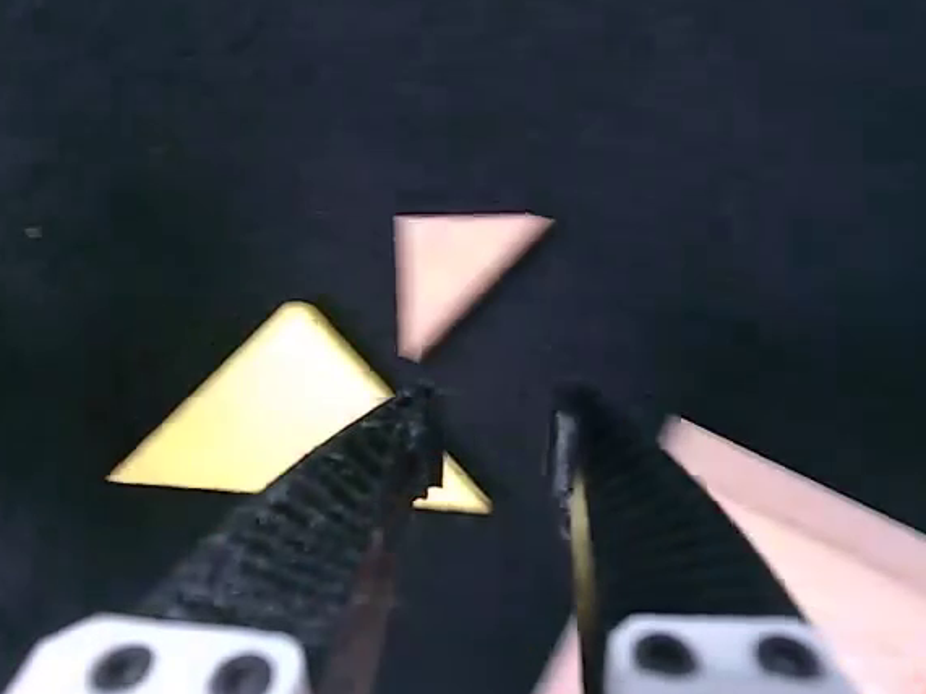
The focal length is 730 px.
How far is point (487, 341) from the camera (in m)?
0.195
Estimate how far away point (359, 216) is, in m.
0.197
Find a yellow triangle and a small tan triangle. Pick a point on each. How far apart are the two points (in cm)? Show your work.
Yellow triangle: at (295, 385), depth ≈ 20.0 cm
Small tan triangle: at (451, 255), depth ≈ 19.4 cm
Gap across the image ≈ 5.5 cm
Depth gap = 20.0 - 19.4 = 0.6 cm
Distance = √(gap across the image² + depth gap²) = √(5.5² + 0.6²) = 5.5 cm
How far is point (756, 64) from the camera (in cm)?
18.3
